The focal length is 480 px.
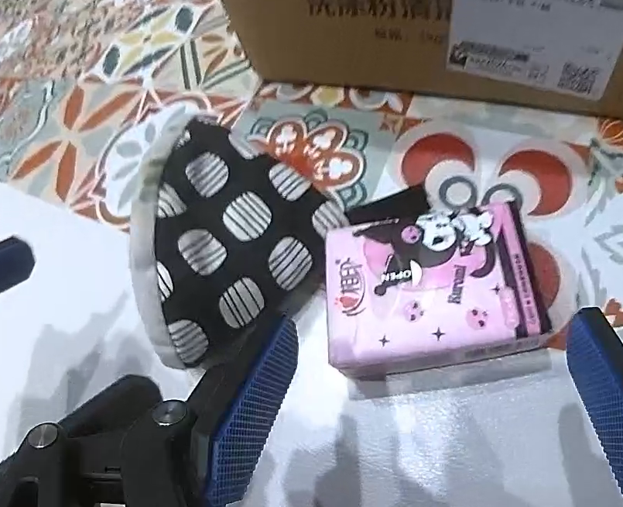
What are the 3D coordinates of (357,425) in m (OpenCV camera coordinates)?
(0.014, 0.061, 0.164)

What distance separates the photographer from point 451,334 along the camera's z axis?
141 mm

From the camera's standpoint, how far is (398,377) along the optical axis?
16.7 cm

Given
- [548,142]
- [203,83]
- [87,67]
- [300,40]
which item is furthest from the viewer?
[87,67]

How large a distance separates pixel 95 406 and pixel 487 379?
0.13 meters

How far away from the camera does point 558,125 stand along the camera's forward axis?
7.67 inches

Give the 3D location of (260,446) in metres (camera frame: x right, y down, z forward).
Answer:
(-0.013, 0.042, 0.100)

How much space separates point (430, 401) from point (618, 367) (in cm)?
8.6

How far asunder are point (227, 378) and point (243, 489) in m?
0.02

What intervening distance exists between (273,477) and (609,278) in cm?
14.7

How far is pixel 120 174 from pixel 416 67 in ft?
0.57

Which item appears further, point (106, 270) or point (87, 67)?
point (87, 67)

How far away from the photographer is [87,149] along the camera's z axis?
283 millimetres

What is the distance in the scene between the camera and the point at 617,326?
148mm

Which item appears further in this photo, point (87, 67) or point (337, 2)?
point (87, 67)

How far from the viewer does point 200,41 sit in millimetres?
306

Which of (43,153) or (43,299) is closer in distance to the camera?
(43,299)

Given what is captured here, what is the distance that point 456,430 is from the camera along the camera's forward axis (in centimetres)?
15.2

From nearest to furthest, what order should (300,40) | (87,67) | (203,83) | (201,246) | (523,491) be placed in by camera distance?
(523,491) < (201,246) < (300,40) < (203,83) < (87,67)

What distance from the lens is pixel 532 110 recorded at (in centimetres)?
20.3

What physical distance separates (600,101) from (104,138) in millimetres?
286

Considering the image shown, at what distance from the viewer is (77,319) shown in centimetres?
22.2

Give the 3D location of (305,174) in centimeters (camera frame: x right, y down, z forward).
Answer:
(-0.3, -3.6, 22.0)
